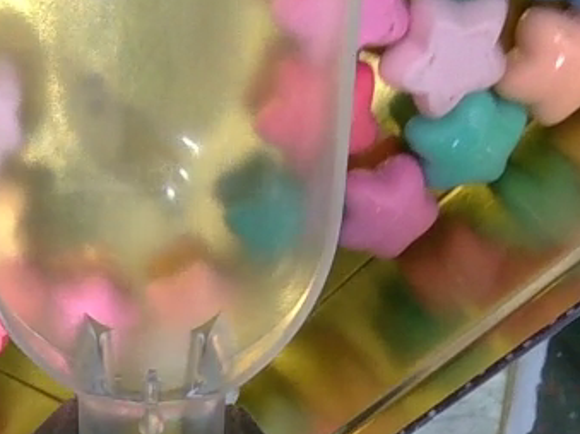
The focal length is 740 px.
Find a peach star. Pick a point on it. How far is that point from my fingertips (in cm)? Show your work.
Where the fingertips would meet: at (154, 419), depth ≈ 14.9 cm
Peach star: at (560, 74), depth ≈ 14.2 cm
Ahead = object depth − fingertip depth = 14.2 − 14.9 = -0.7 cm
Right of the fingertips ≈ 7.9 cm
Down from the fingertips ≈ -6.7 cm
Total distance = √(ahead² + right² + down²) = √((-0.7)² + 7.9² + (-6.7)²) = 10.4 cm
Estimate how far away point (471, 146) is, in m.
0.148
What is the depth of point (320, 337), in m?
0.177
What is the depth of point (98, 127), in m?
0.105
